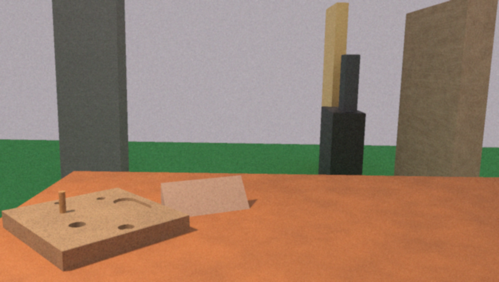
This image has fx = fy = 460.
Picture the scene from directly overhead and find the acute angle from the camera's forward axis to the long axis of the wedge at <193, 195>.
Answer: 64 deg
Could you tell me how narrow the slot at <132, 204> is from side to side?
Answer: 29 mm
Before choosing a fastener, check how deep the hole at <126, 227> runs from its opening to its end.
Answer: 5 mm
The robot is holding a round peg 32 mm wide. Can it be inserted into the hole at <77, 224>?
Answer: no
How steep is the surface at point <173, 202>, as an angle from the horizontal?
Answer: 53 deg
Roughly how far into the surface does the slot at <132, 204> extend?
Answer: 4 mm
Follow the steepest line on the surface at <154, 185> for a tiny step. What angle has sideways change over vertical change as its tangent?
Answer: 90 deg
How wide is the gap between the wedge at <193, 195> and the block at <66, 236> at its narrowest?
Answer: 6 mm
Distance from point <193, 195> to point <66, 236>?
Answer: 186 mm
